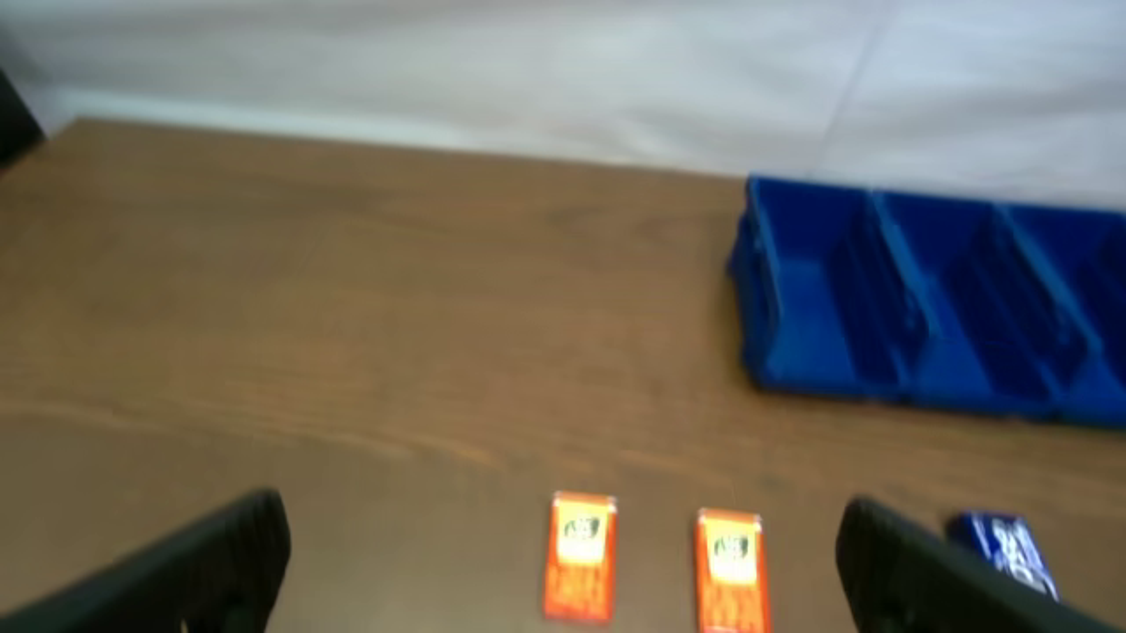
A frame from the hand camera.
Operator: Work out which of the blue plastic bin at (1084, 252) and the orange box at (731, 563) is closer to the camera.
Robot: The orange box
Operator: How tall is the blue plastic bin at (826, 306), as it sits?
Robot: 82 mm
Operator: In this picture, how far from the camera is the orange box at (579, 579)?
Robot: 308 mm
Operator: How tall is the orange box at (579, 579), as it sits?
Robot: 15 mm
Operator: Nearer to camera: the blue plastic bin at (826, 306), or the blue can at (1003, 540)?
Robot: The blue can
